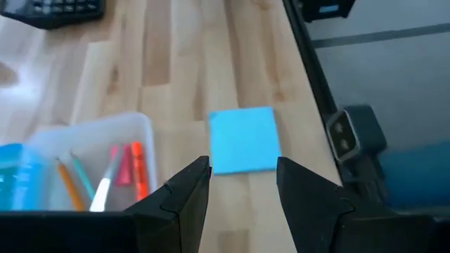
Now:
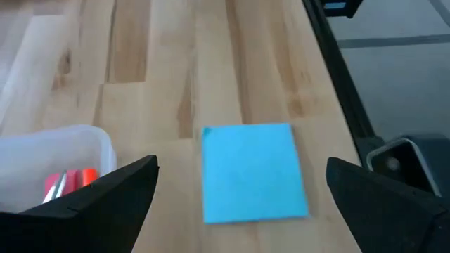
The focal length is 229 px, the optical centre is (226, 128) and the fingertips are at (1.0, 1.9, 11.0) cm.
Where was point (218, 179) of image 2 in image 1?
[221, 146]
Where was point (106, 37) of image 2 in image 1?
[141, 54]
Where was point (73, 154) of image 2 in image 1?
[127, 133]
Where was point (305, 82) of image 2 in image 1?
[286, 76]
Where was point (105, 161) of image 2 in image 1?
[147, 136]
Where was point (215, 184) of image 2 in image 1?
[219, 149]
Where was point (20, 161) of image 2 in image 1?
[95, 138]
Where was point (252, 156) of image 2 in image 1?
[245, 130]
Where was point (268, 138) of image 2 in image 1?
[256, 117]
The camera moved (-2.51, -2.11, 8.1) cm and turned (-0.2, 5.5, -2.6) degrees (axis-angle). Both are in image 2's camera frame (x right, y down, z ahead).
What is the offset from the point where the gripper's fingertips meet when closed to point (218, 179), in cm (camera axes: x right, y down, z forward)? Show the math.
Match in image 1: (221, 146)
Lens distortion: small
Without the rotation = (221, 146) rotated by (0.2, -5.5, 2.6) degrees = (198, 145)
Parallax in y = 145 − 179 = -34 px
Pixels from centre = 145 − 128 = 17 px
Depth = (focal length × move down − pixels from centre × move ahead) / parallax = (229 × (-2.11) − 17 × 8.1) / (-34) = (-483.19 − 137.7) / (-34) = -620.89 / (-34) = 18.3 cm
Right of the camera = (x − centre x) × depth / focal length = (218 − 226) × 18.3 / 229 = -0.6 cm
Down from the camera = (y − centre y) × depth / focal length = (179 − 128) × 18.3 / 229 = 4.1 cm
Offset = (right, down, depth) − fingertips = (-0.6, 4.1, 18.3) − (1.0, 1.9, 11.0) = (-1.6, 2.2, 7.3) cm
Is that point where the fingertips would close? no
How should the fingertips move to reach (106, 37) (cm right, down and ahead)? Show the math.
Match in image 1: (141, 54)
Lens distortion: small, but the shift is too small to rely on once the turn is undone
Estimated depth ≈ 24.5 cm
Right of the camera ≈ -13.0 cm
Down from the camera ≈ -9.9 cm
Offset = (right, down, depth) − fingertips = (-13.0, -9.9, 24.5) − (1.0, 1.9, 11.0) = (-14.0, -11.8, 13.5) cm
Is that point where the fingertips would close? no
